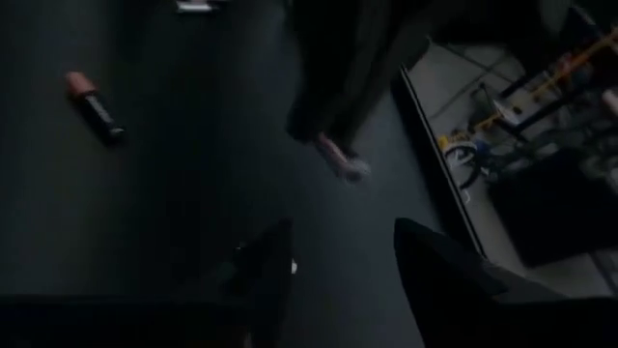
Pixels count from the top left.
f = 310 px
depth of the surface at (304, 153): 30.0cm
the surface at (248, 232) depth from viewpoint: 23.1cm
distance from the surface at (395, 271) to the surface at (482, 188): 231.4cm
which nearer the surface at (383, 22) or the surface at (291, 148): The surface at (383, 22)
